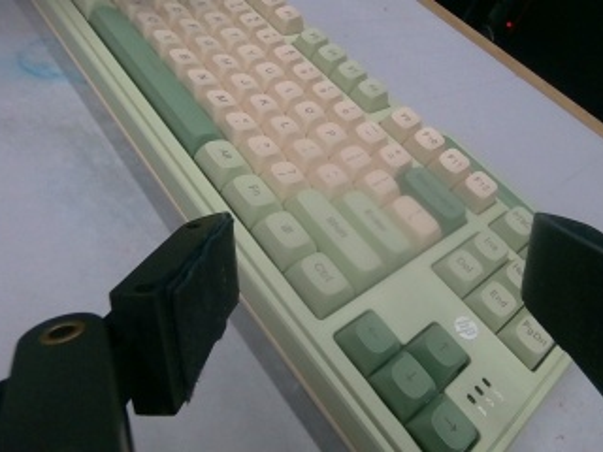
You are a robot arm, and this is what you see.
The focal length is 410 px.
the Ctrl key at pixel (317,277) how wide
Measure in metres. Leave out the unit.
0.017
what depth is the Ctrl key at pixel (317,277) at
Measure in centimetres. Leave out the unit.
15.3
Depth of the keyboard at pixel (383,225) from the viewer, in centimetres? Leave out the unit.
17.9
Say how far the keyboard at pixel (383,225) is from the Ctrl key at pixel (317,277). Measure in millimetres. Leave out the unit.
42
